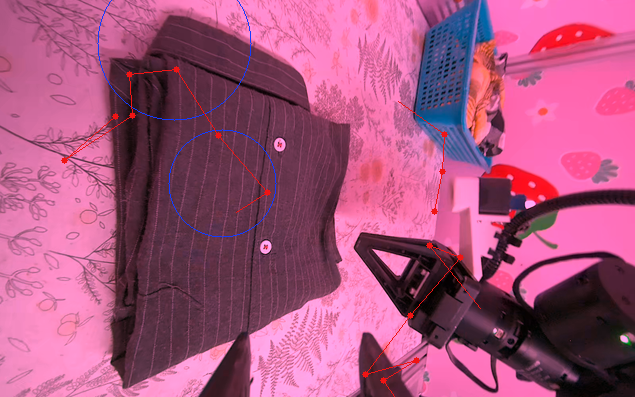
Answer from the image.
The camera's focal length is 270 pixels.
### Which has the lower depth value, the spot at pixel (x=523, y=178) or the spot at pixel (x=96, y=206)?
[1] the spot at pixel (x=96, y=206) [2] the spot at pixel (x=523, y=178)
1

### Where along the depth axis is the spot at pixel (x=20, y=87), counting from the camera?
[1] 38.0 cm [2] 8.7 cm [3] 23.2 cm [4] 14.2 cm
4

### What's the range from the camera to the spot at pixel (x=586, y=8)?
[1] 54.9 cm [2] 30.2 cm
1

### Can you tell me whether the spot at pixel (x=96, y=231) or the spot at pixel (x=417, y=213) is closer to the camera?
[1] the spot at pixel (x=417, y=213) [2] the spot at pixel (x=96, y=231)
2

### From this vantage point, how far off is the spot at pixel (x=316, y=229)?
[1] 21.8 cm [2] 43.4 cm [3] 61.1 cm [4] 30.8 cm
4

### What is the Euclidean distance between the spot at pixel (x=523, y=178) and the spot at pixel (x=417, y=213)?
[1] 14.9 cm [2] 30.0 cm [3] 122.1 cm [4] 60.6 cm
2

